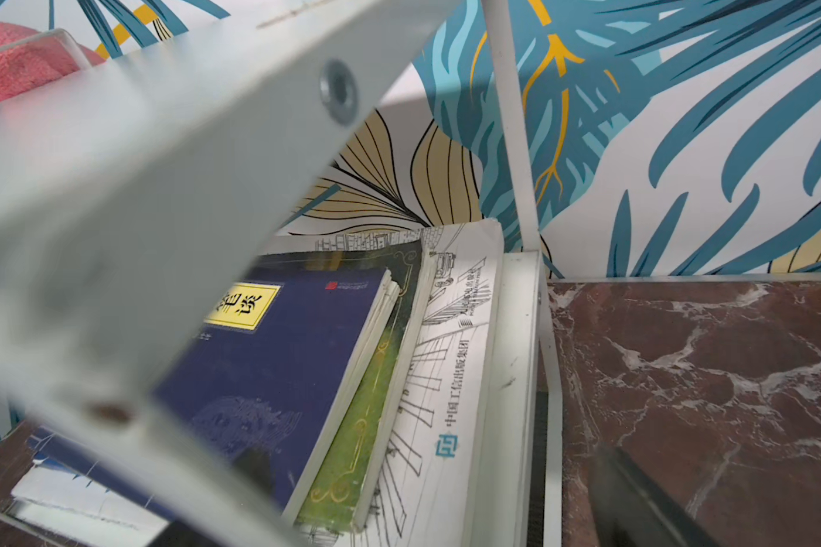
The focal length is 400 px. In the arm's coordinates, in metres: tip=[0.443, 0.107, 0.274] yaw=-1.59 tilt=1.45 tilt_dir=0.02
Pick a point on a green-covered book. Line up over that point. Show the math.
Green-covered book: at (338, 500)
Going straight down, the gripper lands at: (430, 464)
Offset right in the image ≈ -0.056 m
Offset up in the image ≈ 0.026 m, after correcting for the viewing angle (in raw pixels, the point is below the landing spot)
Image right, in the arm's axes = (cos(yaw), sin(yaw)) = (cos(-1.59), sin(-1.59)) = (-0.019, -1.000)
Image up, in the arm's axes = (-sin(yaw), cos(yaw)) = (1.000, -0.019)
Move = offset right × image right + offset up × image up = -0.056 × (-0.019, -1.000) + 0.026 × (1.000, -0.019) = (0.027, 0.056) m
New position = tip + move = (0.443, 0.107) + (0.027, 0.056) = (0.470, 0.163) m
Length of the move = √(0.027² + 0.056²) = 0.062 m
Already lined up (within 0.02 m)? 0.062 ≥ 0.02, so no
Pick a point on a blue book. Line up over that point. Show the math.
Blue book: at (263, 380)
Going straight down, the gripper lands at: (430, 464)
Offset right in the image ≈ -0.102 m
Offset up in the image ≈ 0.078 m
Image right, in the arm's axes = (cos(yaw), sin(yaw)) = (cos(-1.59), sin(-1.59)) = (-0.019, -1.000)
Image up, in the arm's axes = (-sin(yaw), cos(yaw)) = (1.000, -0.019)
Move = offset right × image right + offset up × image up = -0.102 × (-0.019, -1.000) + 0.078 × (1.000, -0.019) = (0.080, 0.101) m
New position = tip + move = (0.443, 0.107) + (0.080, 0.101) = (0.523, 0.208) m
Length of the move = √(0.080² + 0.101²) = 0.129 m
Already lined up (within 0.02 m)? 0.129 ≥ 0.02, so no
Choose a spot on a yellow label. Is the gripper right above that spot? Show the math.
Yellow label: at (240, 310)
Going straight down, the gripper lands at: (430, 464)
Offset right in the image ≈ -0.136 m
Offset up in the image ≈ 0.130 m
Image right, in the arm's axes = (cos(yaw), sin(yaw)) = (cos(-1.59), sin(-1.59)) = (-0.019, -1.000)
Image up, in the arm's axes = (-sin(yaw), cos(yaw)) = (1.000, -0.019)
Move = offset right × image right + offset up × image up = -0.136 × (-0.019, -1.000) + 0.130 × (1.000, -0.019) = (0.133, 0.134) m
New position = tip + move = (0.443, 0.107) + (0.133, 0.134) = (0.576, 0.241) m
Length of the move = √(0.133² + 0.134²) = 0.189 m
Lined up (within 0.02 m)? 0.189 ≥ 0.02, so no
